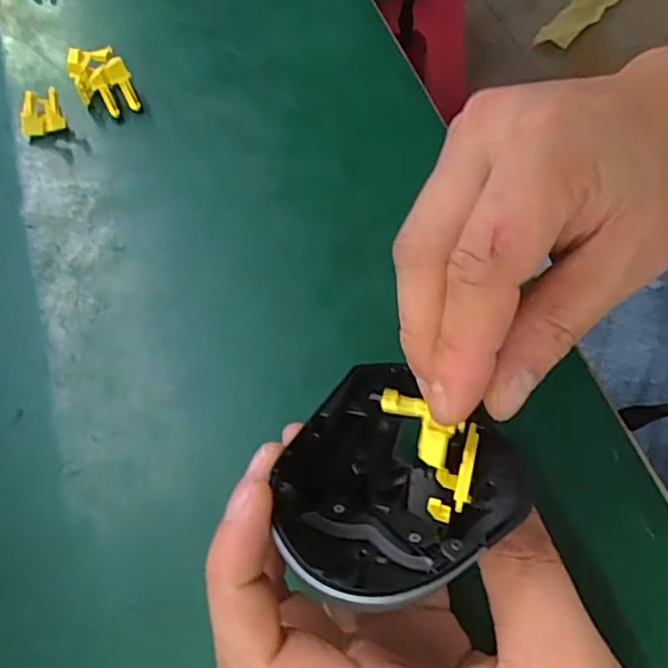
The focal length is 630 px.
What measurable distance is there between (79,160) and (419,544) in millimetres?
306

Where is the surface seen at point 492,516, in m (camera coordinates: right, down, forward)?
(0.046, 0.053, 0.184)

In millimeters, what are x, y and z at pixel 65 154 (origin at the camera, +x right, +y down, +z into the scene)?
(-164, -110, 387)

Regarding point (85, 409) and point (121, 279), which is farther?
point (121, 279)

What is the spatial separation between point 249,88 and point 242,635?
0.33 metres

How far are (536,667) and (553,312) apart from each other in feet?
0.34

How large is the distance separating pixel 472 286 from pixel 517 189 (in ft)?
0.10

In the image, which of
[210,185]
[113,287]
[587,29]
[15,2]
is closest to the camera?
[113,287]

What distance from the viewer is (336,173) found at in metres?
0.36

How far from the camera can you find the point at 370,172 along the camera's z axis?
36.2 centimetres

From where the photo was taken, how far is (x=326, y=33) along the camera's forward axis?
411 mm

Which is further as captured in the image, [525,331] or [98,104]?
[98,104]

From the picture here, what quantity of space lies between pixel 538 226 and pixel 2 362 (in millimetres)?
263

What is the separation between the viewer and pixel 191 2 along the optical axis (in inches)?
17.30

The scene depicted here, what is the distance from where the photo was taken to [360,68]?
15.66 inches

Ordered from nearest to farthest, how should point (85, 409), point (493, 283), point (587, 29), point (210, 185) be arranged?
point (493, 283), point (85, 409), point (210, 185), point (587, 29)

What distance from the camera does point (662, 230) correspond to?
0.21m

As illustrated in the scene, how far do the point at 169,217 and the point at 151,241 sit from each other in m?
0.02

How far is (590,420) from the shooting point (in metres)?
0.29

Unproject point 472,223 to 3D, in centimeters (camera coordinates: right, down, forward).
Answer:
(4.1, -3.3, 18.8)

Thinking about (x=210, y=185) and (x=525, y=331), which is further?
(x=210, y=185)

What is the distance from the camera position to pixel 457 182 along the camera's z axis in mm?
203

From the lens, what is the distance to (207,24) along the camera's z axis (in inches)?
16.91
